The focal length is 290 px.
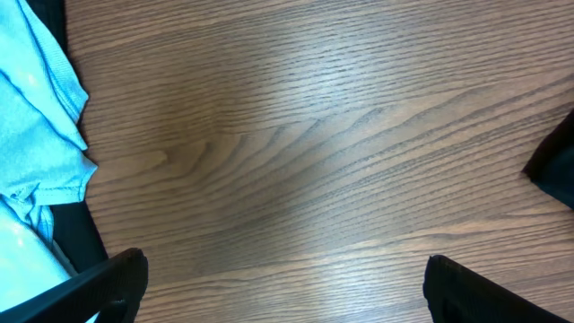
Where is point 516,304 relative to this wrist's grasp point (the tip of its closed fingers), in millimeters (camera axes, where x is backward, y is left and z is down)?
(33, -50, -3)

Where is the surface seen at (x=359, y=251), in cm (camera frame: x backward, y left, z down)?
(-27.0, -6.6, 8.3)

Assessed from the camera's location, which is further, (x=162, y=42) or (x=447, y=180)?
(x=447, y=180)

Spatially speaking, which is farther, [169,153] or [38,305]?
[169,153]

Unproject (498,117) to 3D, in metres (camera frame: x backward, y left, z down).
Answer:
(-0.249, -0.181, -0.038)

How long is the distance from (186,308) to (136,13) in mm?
260

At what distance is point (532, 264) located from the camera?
0.280 meters

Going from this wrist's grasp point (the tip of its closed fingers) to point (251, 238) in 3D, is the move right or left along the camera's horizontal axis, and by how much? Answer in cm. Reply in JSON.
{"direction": "left", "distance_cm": 3.2}

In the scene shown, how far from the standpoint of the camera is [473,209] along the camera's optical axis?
266mm

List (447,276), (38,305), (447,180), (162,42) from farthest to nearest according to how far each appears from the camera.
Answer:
(447,180) > (162,42) > (447,276) > (38,305)

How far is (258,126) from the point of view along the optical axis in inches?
9.58

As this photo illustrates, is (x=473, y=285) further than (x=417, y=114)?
No

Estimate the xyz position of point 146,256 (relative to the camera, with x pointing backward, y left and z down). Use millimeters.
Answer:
(-263, 129, 85)

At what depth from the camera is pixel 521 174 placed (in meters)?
0.260

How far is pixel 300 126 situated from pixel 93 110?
170 mm

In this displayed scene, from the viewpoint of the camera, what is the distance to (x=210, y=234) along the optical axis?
0.857ft

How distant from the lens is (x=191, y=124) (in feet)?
0.791

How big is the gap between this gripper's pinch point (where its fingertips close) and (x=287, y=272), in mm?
189

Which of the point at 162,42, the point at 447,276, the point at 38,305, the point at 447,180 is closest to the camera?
the point at 38,305

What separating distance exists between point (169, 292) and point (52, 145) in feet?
0.526

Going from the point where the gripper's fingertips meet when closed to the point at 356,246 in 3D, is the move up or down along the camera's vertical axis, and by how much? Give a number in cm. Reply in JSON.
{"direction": "down", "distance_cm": 4.4}

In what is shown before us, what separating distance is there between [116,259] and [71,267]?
232 mm

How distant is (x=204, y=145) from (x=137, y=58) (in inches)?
3.37

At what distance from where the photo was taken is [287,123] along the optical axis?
24.4 cm

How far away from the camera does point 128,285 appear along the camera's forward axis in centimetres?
8.5

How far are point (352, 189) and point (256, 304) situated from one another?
14.3 cm

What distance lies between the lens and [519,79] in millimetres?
243
